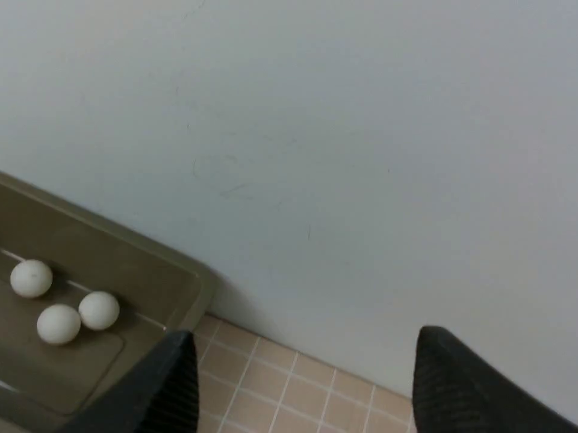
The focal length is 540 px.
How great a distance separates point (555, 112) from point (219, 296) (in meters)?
0.388

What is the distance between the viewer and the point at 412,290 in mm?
514

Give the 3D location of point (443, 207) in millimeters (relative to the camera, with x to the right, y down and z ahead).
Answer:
(123, -7, 437)

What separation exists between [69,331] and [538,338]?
452mm

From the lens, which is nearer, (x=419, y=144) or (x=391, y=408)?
(x=419, y=144)

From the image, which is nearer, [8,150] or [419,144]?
[419,144]

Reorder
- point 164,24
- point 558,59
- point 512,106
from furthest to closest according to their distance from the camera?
1. point 164,24
2. point 512,106
3. point 558,59

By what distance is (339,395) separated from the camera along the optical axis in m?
0.614

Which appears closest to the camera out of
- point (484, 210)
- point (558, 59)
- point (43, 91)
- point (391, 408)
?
point (558, 59)

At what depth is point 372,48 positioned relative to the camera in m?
0.365

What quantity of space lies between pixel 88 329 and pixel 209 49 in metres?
0.339

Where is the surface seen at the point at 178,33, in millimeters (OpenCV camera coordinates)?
(-80, -133, 399)

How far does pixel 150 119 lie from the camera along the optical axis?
1.519 ft

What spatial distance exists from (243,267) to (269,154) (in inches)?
6.17

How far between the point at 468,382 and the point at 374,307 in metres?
0.465

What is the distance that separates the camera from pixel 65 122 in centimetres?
49.4

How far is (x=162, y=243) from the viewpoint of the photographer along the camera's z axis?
575 mm

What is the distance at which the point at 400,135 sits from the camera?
1.323ft

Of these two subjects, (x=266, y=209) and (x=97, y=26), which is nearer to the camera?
(x=97, y=26)

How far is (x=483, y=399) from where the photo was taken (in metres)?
0.084

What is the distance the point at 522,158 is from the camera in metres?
0.388

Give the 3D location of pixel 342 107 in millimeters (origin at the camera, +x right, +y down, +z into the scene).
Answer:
(40, -80, 402)

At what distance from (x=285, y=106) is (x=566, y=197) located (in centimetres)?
21.6
